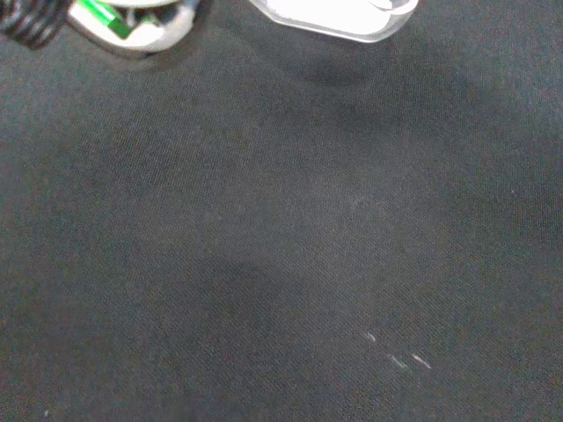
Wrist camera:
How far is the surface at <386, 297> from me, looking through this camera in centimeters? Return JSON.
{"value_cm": 15.5}
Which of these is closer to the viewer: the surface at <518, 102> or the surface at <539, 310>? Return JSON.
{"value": "surface at <539, 310>"}
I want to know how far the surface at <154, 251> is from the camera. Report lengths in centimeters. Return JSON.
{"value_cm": 15.5}
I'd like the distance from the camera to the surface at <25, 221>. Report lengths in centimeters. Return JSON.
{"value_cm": 15.5}
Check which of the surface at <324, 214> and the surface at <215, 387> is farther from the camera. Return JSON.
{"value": "surface at <324, 214>"}
